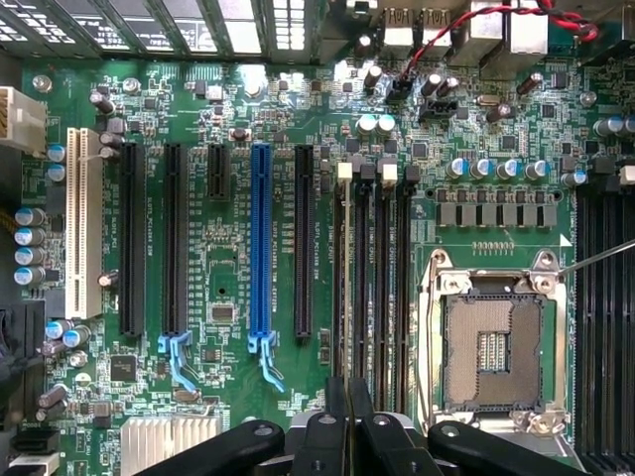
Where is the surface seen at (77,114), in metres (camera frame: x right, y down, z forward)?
(-0.116, -0.062, 0.188)

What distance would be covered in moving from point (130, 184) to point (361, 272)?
0.119 m

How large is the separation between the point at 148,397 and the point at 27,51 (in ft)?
0.573

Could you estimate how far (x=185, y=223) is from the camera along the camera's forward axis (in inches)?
7.51

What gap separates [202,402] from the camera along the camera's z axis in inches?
7.54

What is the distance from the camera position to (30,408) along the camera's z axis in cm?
18.0

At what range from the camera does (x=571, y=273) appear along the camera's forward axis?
0.660 feet

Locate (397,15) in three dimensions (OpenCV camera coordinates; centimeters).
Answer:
(3.7, -10.5, 17.9)

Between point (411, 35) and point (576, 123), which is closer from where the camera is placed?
point (411, 35)

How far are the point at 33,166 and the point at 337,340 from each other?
171mm

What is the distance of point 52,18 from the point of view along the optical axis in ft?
0.515

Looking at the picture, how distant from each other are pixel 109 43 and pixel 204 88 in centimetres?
4.7

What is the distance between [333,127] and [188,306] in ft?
0.376

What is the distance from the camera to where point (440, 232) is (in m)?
0.197

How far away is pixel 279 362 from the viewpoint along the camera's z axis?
193 mm

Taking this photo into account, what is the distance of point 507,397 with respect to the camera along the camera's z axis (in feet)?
0.645

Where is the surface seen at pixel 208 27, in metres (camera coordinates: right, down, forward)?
(-0.045, -0.091, 0.163)

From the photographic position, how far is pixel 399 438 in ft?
0.298

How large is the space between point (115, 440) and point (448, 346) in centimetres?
17.1
